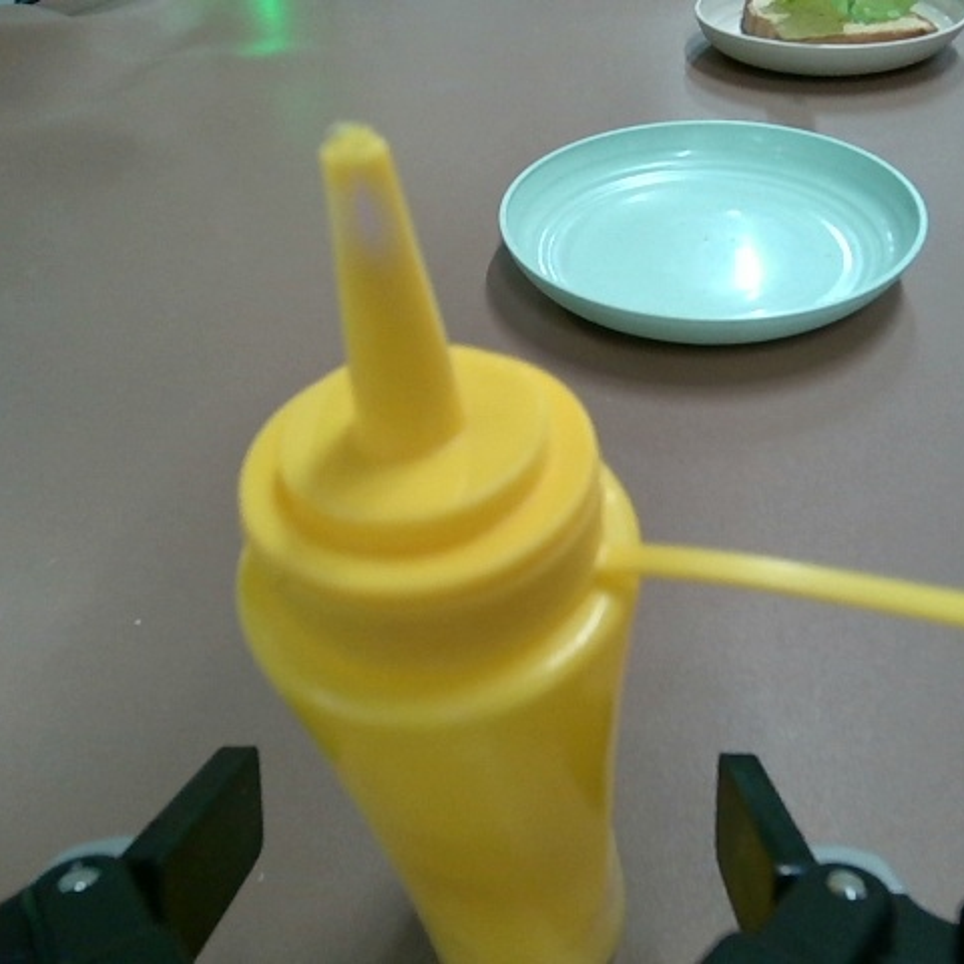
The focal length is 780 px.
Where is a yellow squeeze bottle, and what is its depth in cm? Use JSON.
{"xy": [432, 507], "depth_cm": 7.0}
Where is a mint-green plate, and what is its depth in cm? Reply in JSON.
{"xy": [699, 231], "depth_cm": 39.0}
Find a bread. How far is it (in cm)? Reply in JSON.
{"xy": [870, 35], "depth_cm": 53.8}
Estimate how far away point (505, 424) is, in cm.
7.8
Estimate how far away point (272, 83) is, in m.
0.601
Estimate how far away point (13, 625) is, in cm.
25.4
